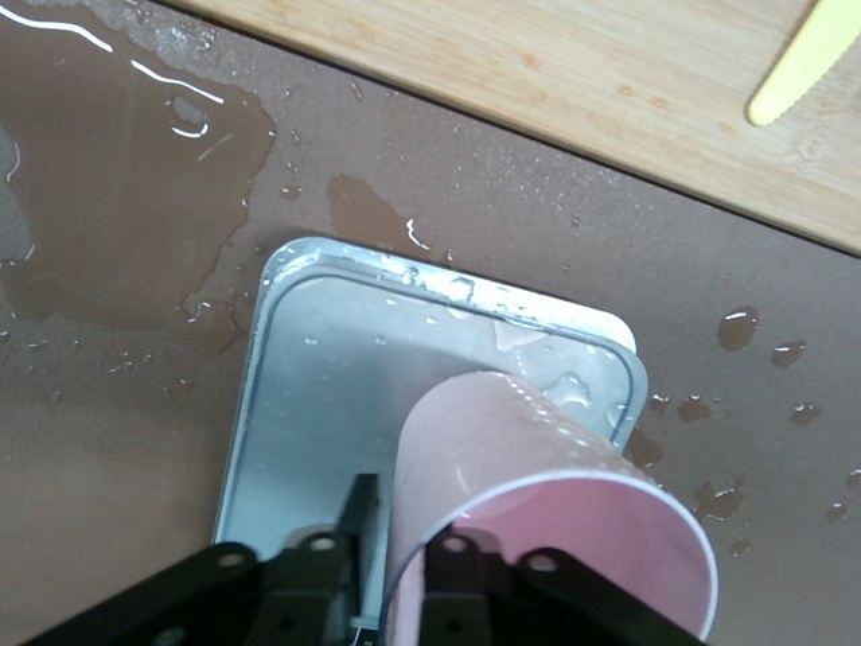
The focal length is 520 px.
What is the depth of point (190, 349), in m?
0.211
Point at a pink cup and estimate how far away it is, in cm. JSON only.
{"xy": [494, 460], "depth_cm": 12.3}
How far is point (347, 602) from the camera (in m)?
0.120
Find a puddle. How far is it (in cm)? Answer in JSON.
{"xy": [139, 154], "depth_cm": 18.7}
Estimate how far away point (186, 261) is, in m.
0.200
